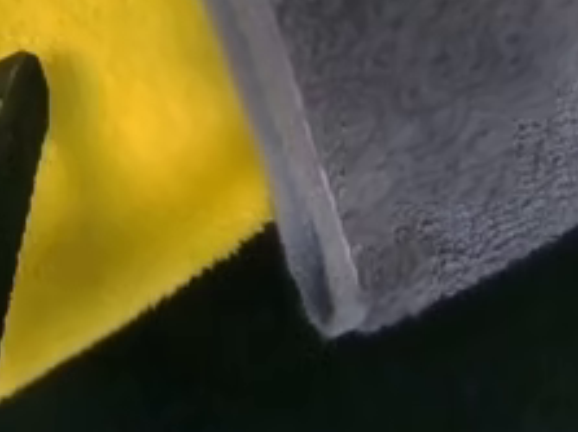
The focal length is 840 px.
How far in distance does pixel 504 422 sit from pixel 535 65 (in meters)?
0.08

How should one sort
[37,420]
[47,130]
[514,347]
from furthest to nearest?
1. [514,347]
2. [37,420]
3. [47,130]

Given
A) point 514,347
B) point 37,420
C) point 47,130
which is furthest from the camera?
point 514,347

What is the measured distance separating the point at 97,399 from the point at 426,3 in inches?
3.52

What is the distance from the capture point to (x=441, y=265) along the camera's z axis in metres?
0.15

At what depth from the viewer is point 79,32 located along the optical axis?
126 mm

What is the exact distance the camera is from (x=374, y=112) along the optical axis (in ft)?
0.45

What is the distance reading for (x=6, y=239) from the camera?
10.5 cm

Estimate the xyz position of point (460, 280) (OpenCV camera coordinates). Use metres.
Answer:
(0.030, 0.011, 0.150)

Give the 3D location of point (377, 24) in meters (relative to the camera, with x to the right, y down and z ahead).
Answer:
(0.014, -0.031, 0.135)

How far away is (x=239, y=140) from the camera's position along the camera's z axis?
13.7 cm

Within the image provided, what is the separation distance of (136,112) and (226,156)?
16 millimetres

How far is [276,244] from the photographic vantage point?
15.4 cm

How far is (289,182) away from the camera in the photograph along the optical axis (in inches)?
5.19

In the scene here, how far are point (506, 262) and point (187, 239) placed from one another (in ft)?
0.19

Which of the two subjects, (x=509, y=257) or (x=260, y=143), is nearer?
(x=260, y=143)

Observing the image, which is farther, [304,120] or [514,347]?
[514,347]

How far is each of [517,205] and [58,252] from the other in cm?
8.0

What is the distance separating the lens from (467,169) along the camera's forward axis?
14.6cm

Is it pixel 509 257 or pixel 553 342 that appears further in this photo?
pixel 553 342

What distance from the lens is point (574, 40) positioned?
0.15m

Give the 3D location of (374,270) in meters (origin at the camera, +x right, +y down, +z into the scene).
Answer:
(0.014, 0.009, 0.142)
